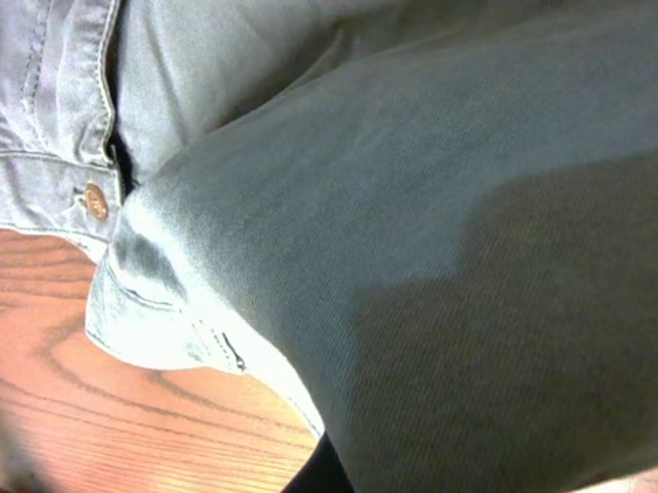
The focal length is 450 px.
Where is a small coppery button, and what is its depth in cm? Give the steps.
Pixel: (96, 204)
Edge pixels: (91, 183), (100, 220)
Size in pixels = sqrt((100 - 91)^2 + (220 - 183)^2) = 38 px
Physical size: about 1.7 cm
Distance = focal length * physical size / size in pixels = 450 * 1.7 / 38 = 20.1 cm
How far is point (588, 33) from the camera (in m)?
0.110
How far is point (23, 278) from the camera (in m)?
0.260
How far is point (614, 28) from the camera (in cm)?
10.9
